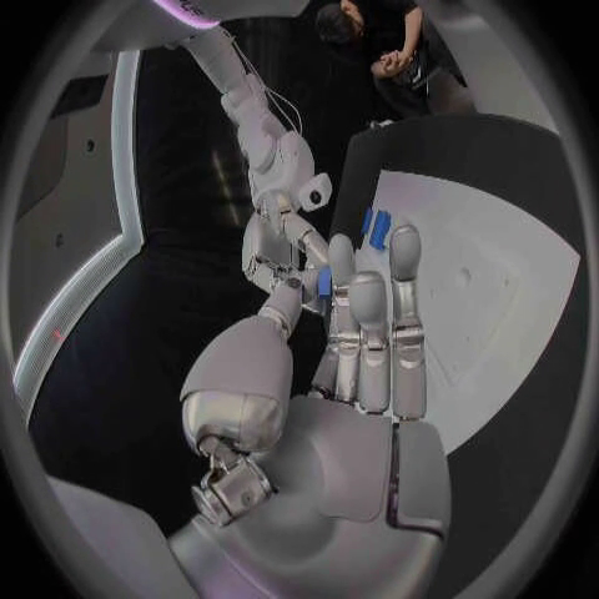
The point at x=361, y=189 — depth?
A) 43.1 cm
B) 61.2 cm
C) 30.4 cm
-> A
Would you say the point at x=421, y=146 lies more than 10 cm from where the camera is?
A) No
B) Yes
-> B
Along the viewing direction, how far away is the point at x=404, y=142?
A) 9.4 cm
B) 14.9 cm
C) 23.6 cm
D) 5.9 cm
-> C
How far away from the viewer does the point at x=441, y=222 sit?
A) 8.2 cm
B) 16.8 cm
-> B
Length of the straight line joining the point at x=437, y=166 and the point at x=404, y=142?
A) 6.7 cm
B) 29.9 cm
C) 11.1 cm
D) 18.2 cm
-> C
The point at x=368, y=265 vs the point at x=426, y=288: is the first one nearer the camera?
A) No
B) Yes
-> A
How far is the point at x=437, y=166 from where the picture was taken?
A) 53.4 cm
B) 94.8 cm
C) 30.0 cm
D) 16.9 cm
-> D
